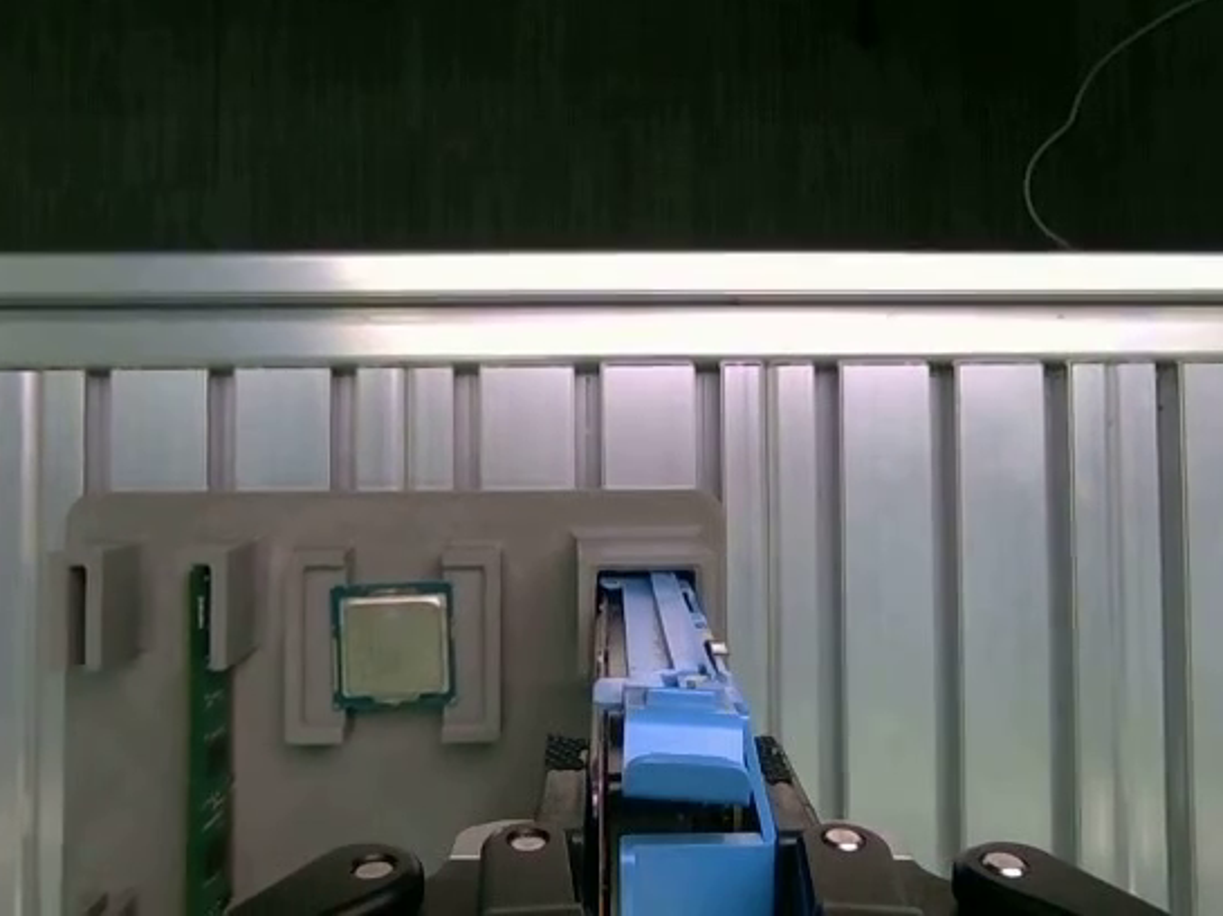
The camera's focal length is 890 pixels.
Question: How about the processor chip, does it exceed 7 centimeters across?
Options: Yes | No
Answer: No

Question: What's the length of the vector from the green memory stick seen at (200, 735) to the grey parts fixture seen at (506, 524)?
Options: 16.3 centimeters | 7.0 centimeters | 4.5 centimeters | 10.6 centimeters
Answer: 10.6 centimeters

Question: How far does the grey parts fixture lie from the point of view of this shot?
Options: 28.0 centimeters | 14.1 centimeters
Answer: 28.0 centimeters

